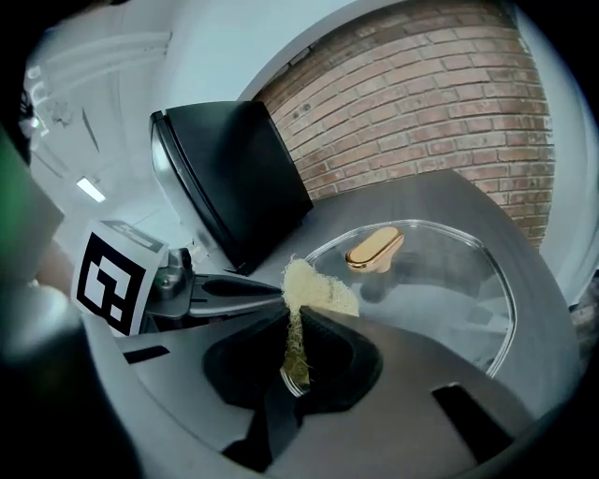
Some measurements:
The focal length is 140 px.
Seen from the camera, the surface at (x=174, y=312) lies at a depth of 3 inches.
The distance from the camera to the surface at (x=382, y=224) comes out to 11 inches.
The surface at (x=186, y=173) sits 10 inches from the camera.
